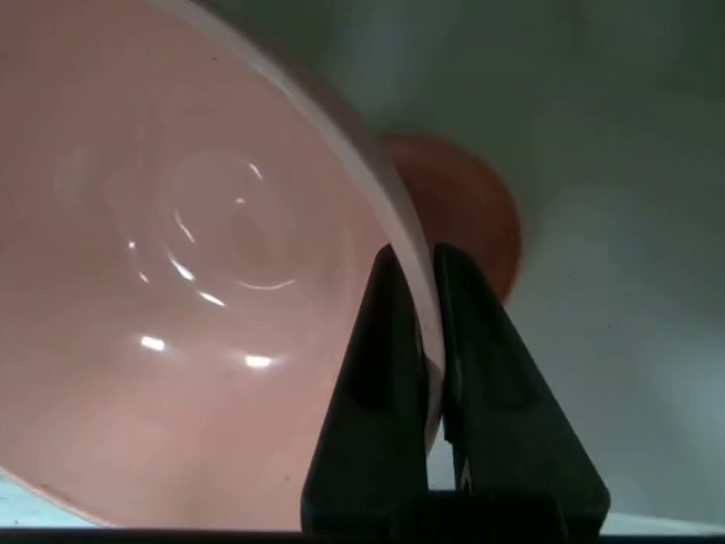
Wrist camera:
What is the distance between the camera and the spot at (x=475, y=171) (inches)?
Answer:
11.0 inches
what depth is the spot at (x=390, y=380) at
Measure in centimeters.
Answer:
8.1 centimeters
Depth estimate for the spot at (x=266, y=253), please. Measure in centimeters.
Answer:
15.1 centimeters
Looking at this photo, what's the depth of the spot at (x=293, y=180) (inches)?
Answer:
5.2 inches
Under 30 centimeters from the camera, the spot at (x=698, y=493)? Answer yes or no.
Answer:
yes
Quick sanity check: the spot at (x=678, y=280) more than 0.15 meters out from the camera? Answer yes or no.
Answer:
yes
